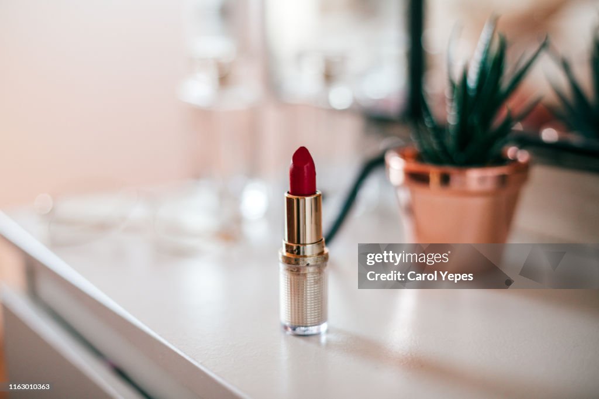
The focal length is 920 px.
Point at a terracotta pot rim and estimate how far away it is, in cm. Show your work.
Location: (454, 175)
Opposite edges: (388, 169), (526, 176)
Size in the image = √((526 - 388)² + (176 - 169)²) = 138 px
Actual size ≈ 7.0 cm
Distance from the camera = focal length · actual size / size in the image = 920 · 7.0 / 138 = 46.7 cm
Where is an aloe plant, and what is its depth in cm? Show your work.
Location: (477, 107)
Opposite edges: (444, 164), (545, 39)
Size in the image = √((545 - 444)² + (164 - 39)²) = 161 px
Actual size ≈ 8.3 cm
Distance from the camera = focal length · actual size / size in the image = 920 · 8.3 / 161 = 47.4 cm
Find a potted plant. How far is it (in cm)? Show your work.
Location: (466, 154)
Opposite edges: (437, 241), (495, 18)
Size in the image = √((495 - 437)² + (241 - 18)²) = 230 px
Actual size ≈ 11.8 cm
Distance from the camera = focal length · actual size / size in the image = 920 · 11.8 / 230 = 47.2 cm
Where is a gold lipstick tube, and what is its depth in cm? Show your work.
Location: (303, 268)
Opposite edges: (303, 197), (303, 334)
Size in the image = 334 - 197 = 137 px
Actual size ≈ 6.1 cm
Distance from the camera = focal length · actual size / size in the image = 920 · 6.1 / 137 = 41.0 cm
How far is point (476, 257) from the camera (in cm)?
47.0
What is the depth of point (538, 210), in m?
0.559
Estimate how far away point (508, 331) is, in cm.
41.8
